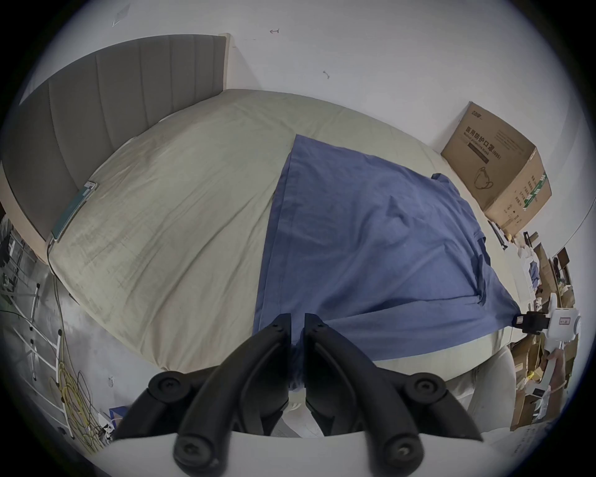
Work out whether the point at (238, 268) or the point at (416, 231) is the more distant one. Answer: I'd go with the point at (416, 231).
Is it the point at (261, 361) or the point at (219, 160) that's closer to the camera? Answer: The point at (261, 361) is nearer the lens.
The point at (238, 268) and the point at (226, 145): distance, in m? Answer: About 0.289 m, straight-line.
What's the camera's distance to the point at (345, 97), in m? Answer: About 0.773 m from the camera.
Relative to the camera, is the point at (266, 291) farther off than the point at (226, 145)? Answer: No
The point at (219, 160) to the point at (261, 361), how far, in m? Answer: That's roughly 0.336 m.
